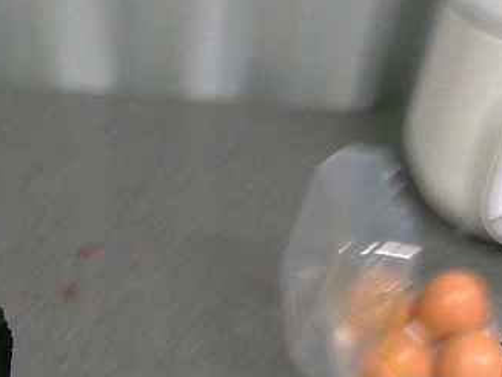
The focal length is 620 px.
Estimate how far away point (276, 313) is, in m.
0.409
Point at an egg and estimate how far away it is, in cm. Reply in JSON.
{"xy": [455, 300], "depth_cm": 34.4}
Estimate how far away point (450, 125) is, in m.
0.462
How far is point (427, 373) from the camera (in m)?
0.306
